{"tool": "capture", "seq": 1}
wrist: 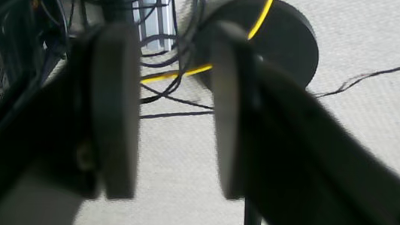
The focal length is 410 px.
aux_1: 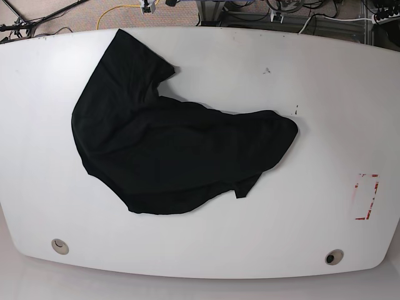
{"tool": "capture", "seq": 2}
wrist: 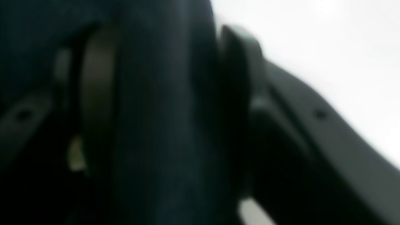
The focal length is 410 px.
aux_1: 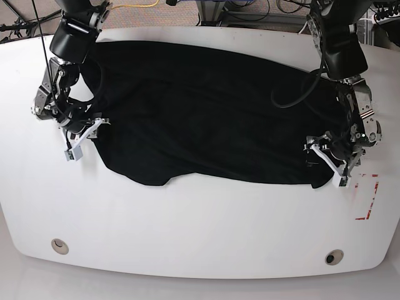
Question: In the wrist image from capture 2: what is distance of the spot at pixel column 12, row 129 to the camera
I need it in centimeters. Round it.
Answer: 8 centimetres

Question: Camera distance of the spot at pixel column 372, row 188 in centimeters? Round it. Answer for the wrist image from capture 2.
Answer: 6 centimetres

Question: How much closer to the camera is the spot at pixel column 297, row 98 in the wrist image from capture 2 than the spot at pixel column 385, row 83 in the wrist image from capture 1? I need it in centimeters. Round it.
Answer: 68 centimetres

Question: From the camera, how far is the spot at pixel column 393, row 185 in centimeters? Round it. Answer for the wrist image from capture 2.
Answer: 6 centimetres

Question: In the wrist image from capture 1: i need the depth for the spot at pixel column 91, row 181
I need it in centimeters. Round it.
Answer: 10 centimetres

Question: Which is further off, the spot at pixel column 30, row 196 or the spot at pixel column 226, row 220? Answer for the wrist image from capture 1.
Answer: the spot at pixel column 226, row 220

